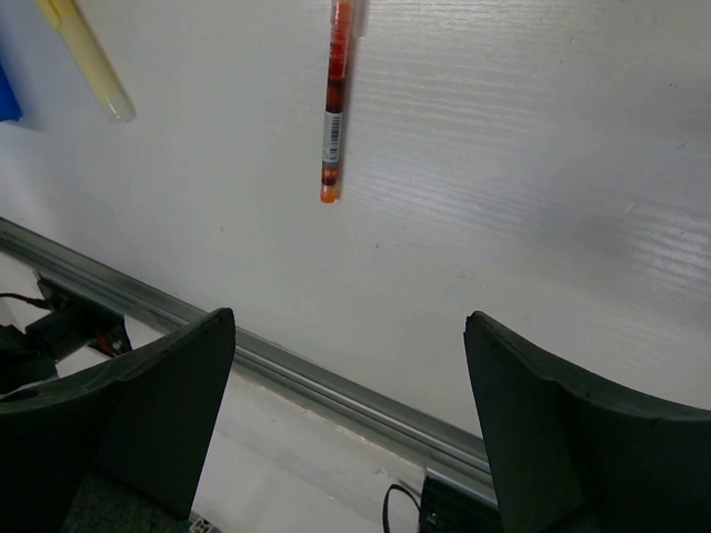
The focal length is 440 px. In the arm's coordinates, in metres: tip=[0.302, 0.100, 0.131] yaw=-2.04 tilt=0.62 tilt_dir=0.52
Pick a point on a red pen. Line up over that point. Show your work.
Red pen: at (331, 160)
Going straight down, the gripper lands at: (467, 202)
Gap right in the image ≈ -0.082 m
Gap up in the image ≈ 0.012 m
Image right, in the arm's axes = (cos(yaw), sin(yaw)) = (cos(-2.04), sin(-2.04)) = (-0.452, -0.892)
Image up, in the arm's axes = (-sin(yaw), cos(yaw)) = (0.892, -0.452)
Move = gap right × image right + gap up × image up = -0.082 × (-0.452, -0.892) + 0.012 × (0.892, -0.452) = (0.048, 0.068) m
New position = tip + move = (0.302, 0.100) + (0.048, 0.068) = (0.350, 0.168) m
Length of the move = √(0.048² + 0.068²) = 0.083 m
Lined up before moving (within 0.02 m)? 0.083 ≥ 0.02, so no
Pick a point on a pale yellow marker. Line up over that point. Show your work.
Pale yellow marker: at (100, 74)
Going straight down, the gripper lands at: (467, 202)
Gap right in the image ≈ -0.291 m
Gap up in the image ≈ 0.046 m
Image right, in the arm's axes = (cos(yaw), sin(yaw)) = (cos(-2.04), sin(-2.04)) = (-0.452, -0.892)
Image up, in the arm's axes = (-sin(yaw), cos(yaw)) = (0.892, -0.452)
Move = gap right × image right + gap up × image up = -0.291 × (-0.452, -0.892) + 0.046 × (0.892, -0.452) = (0.173, 0.239) m
New position = tip + move = (0.302, 0.100) + (0.173, 0.239) = (0.475, 0.339) m
Length of the move = √(0.173² + 0.239²) = 0.295 m
Lined up before moving (within 0.02 m)? 0.295 ≥ 0.02, so no
